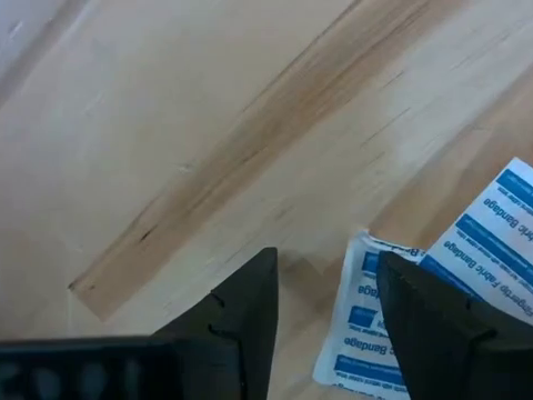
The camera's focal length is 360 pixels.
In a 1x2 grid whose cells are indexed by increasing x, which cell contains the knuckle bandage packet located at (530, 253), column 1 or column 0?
column 1
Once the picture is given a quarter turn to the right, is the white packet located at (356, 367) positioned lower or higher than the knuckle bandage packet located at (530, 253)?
higher
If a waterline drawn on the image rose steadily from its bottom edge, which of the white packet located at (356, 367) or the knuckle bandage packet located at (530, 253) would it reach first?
the white packet
